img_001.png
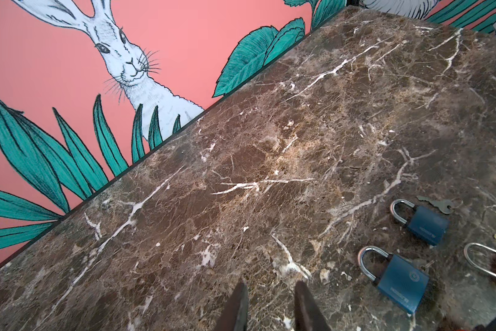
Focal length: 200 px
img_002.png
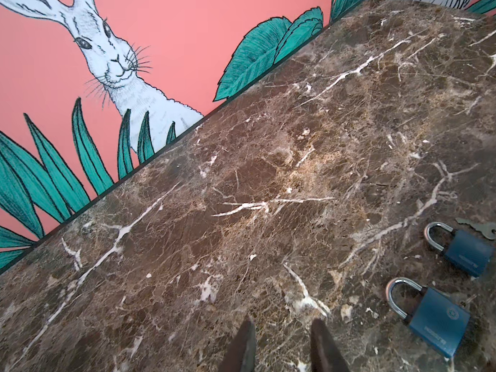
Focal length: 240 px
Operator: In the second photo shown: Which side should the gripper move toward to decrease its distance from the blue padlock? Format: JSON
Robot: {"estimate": "right"}
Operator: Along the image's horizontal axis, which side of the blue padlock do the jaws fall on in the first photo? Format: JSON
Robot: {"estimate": "left"}
